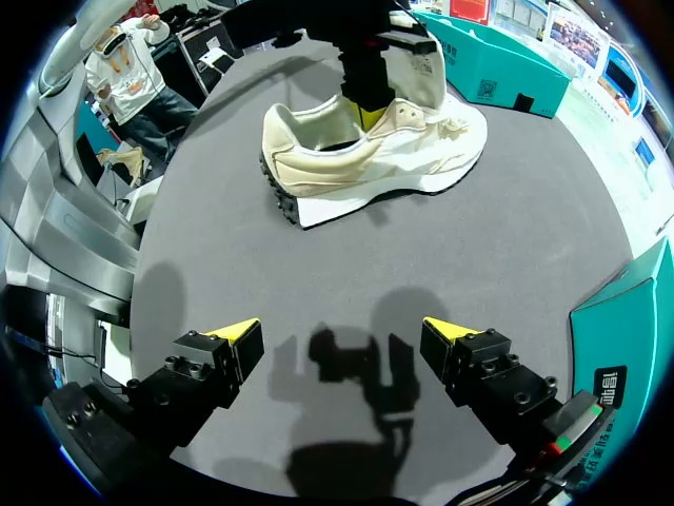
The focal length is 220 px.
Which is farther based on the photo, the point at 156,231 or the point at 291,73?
the point at 291,73

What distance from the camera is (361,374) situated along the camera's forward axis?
0.175 metres

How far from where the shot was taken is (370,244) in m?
0.227

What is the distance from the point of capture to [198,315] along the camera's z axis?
0.694ft

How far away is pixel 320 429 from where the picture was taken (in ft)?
0.505

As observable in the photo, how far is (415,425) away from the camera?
0.146m

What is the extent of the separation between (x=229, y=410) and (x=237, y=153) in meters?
0.361

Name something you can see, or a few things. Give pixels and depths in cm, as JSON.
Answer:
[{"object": "shoe", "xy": [401, 158], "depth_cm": 19.0}]

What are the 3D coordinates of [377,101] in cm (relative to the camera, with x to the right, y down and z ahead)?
(2.9, -11.2, 15.2)

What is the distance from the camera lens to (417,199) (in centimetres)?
24.2

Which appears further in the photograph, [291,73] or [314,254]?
[291,73]

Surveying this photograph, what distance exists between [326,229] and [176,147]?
139.1cm

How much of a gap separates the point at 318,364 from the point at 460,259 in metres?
0.174

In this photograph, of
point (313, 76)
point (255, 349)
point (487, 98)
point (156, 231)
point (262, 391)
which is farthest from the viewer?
point (313, 76)

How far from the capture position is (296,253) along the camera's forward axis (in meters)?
0.232

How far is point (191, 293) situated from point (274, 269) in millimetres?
119

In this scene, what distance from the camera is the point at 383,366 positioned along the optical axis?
0.176m

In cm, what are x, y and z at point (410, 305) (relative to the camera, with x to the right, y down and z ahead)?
(6.4, 5.9, 19.7)
